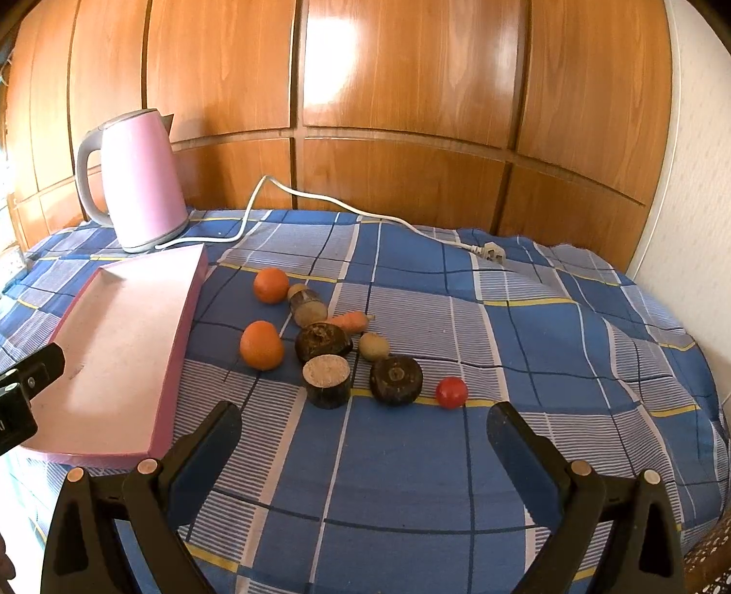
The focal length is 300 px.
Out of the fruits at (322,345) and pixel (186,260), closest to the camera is the fruits at (322,345).
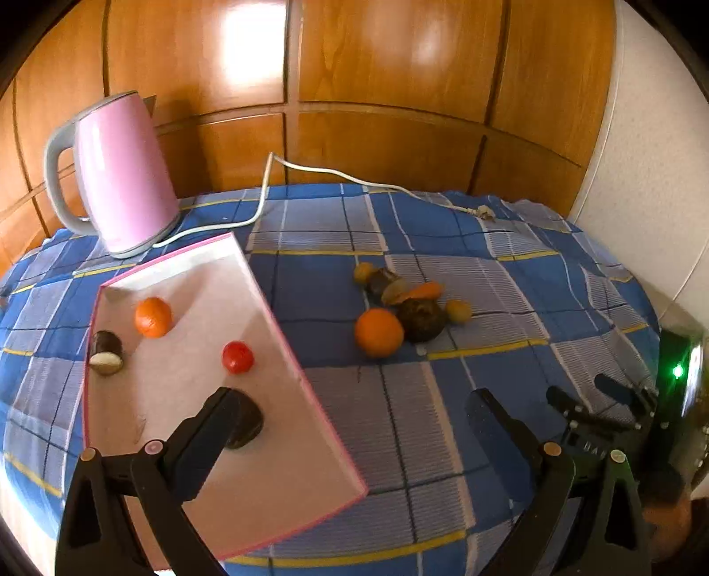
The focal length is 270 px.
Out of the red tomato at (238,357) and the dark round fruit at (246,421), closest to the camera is the dark round fruit.
